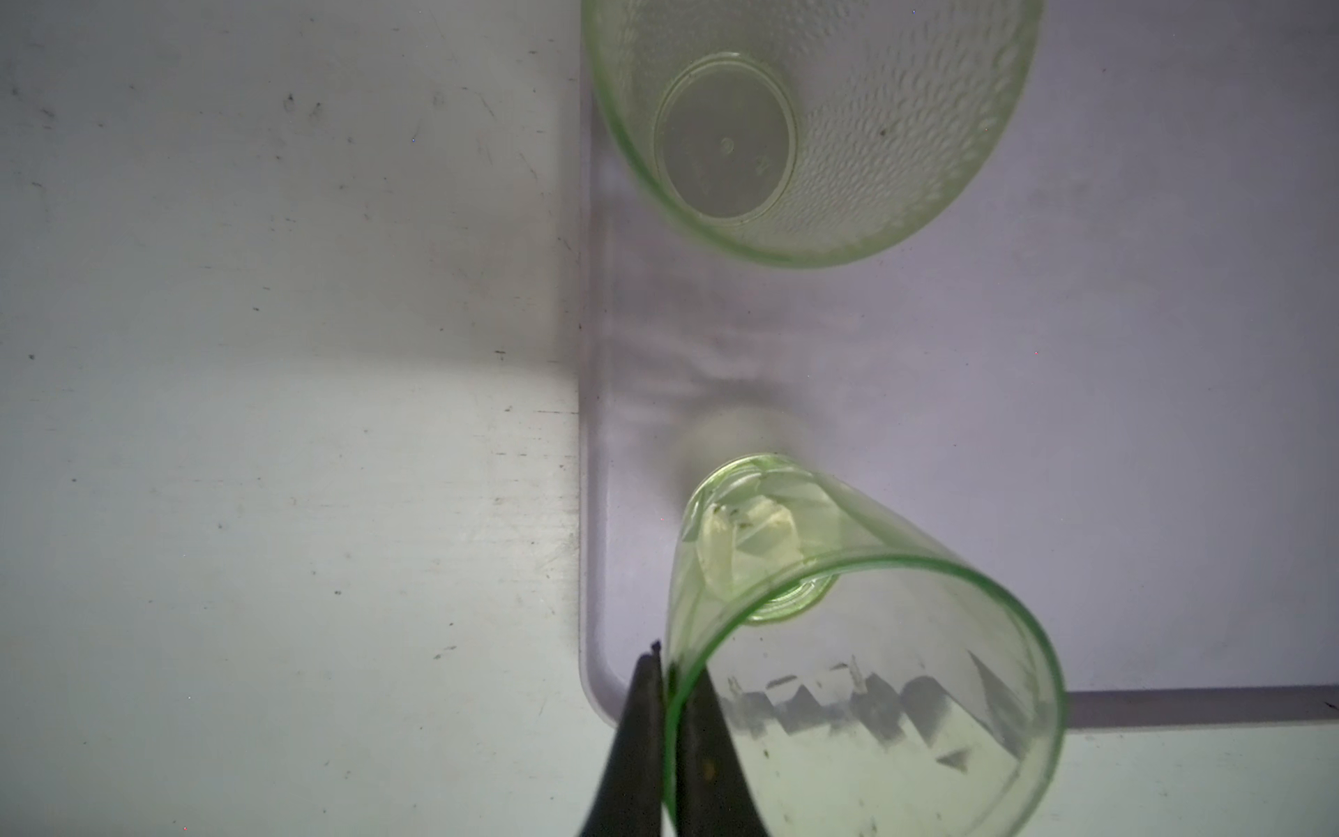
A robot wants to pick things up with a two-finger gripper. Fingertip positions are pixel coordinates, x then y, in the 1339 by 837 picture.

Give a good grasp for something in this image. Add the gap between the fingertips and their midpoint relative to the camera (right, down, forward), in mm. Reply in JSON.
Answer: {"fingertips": [[549, 516], [629, 511]], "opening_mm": 29, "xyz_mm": [-28, 36, 171]}

